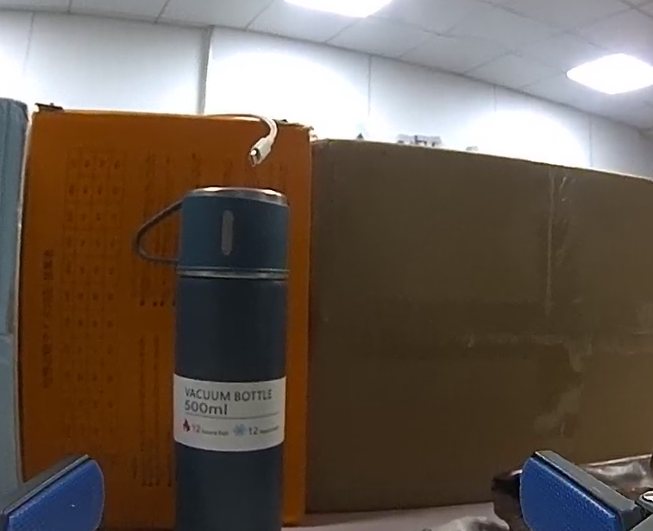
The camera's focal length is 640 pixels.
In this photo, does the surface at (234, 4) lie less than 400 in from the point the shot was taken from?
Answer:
yes
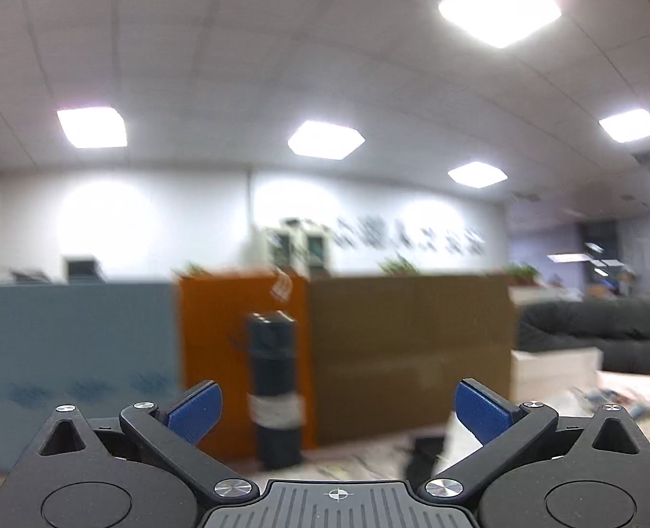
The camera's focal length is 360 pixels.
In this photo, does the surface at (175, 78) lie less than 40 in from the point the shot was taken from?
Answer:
no
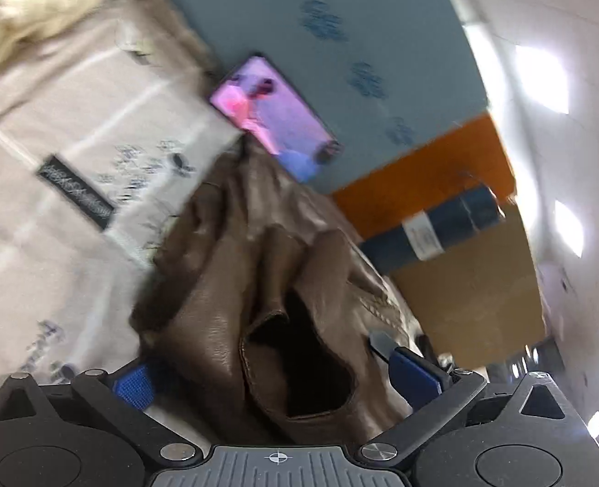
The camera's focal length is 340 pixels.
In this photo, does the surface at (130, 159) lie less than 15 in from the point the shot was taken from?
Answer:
yes
